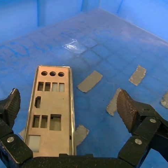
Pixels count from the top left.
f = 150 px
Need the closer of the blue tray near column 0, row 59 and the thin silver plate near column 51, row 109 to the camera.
The thin silver plate.
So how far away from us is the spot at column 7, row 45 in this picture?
Around 23.5 centimetres.
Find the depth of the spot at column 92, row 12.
Around 37.7 centimetres.
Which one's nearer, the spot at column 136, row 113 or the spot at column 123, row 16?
The spot at column 136, row 113.
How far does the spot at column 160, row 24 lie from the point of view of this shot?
Around 33.9 centimetres.
